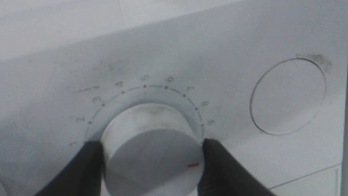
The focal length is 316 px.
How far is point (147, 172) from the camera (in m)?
0.108
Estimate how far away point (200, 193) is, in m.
0.115
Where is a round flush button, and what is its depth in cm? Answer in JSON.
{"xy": [288, 97], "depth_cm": 13.3}
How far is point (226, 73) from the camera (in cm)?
12.2
